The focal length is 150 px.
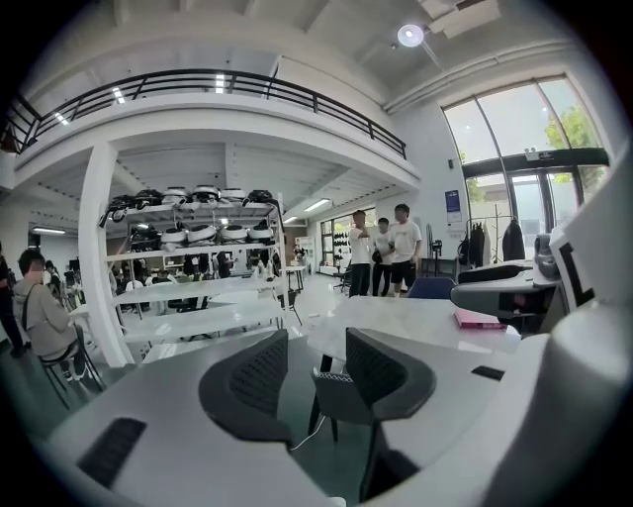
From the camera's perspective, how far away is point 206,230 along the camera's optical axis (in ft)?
4.443

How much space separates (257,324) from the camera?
259.8cm

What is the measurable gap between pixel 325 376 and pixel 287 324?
5.193 feet

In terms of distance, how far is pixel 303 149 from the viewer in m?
1.755

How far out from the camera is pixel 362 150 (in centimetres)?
213.8

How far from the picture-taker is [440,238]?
290.6cm

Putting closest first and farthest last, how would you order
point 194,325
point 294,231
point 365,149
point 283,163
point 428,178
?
point 194,325, point 365,149, point 283,163, point 428,178, point 294,231

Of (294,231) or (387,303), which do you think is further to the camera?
(294,231)

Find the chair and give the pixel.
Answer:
(337, 392)

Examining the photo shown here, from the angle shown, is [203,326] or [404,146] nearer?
[203,326]

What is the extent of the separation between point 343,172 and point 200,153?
8.461 feet

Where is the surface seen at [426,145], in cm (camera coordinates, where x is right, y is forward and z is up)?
(282.0, 277.4, 281.6)

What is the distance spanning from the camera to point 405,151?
10.859ft

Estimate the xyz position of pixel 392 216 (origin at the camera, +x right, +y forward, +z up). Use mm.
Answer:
(2211, 4005, 1134)

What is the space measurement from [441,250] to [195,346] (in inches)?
201.05

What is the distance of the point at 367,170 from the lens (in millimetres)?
2424

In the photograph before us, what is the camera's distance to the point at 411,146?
3.103 metres

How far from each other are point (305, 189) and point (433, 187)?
332.3 centimetres
